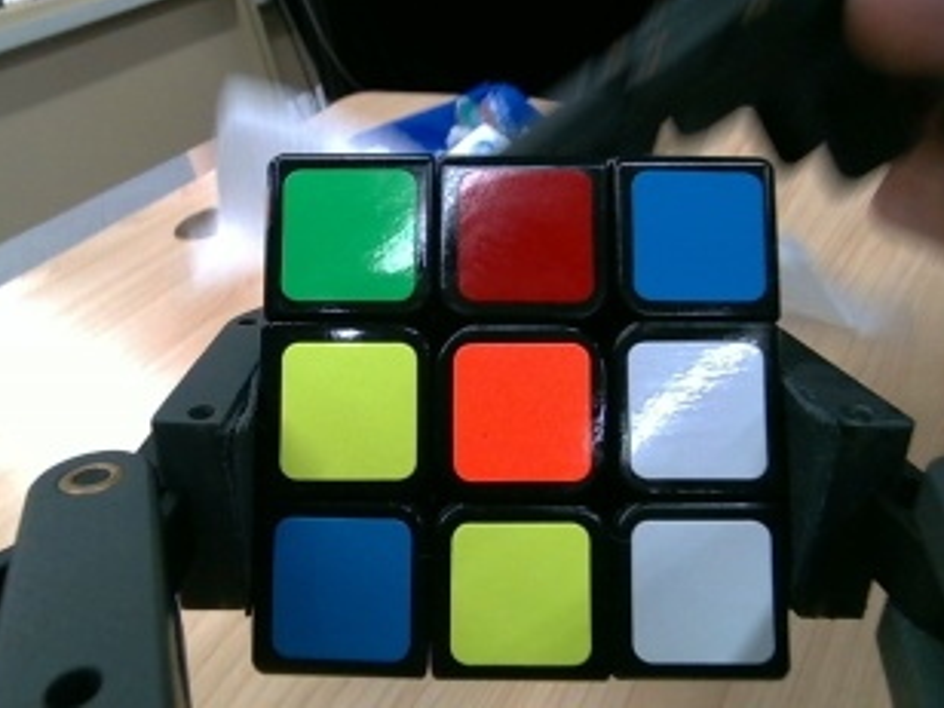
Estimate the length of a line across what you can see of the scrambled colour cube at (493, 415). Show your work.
True span ≈ 5.9 cm
Opposite edges: (257, 412), (775, 420)
Span in pixels = √((775 − 257)² + (420 − 412)²) = 518 px
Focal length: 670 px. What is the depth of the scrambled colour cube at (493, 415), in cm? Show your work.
Distance from the camera = focal length × true span ÷ span in pixels = 670 × 5.9 ÷ 518 = 7.6 cm
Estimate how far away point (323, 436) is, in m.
0.076
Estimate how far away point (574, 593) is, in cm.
7.2
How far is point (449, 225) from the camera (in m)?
0.078
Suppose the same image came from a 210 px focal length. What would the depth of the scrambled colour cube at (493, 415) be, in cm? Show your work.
Distance from the camera = focal length × true span ÷ span in pixels = 210 × 5.9 ÷ 518 = 2.4 cm
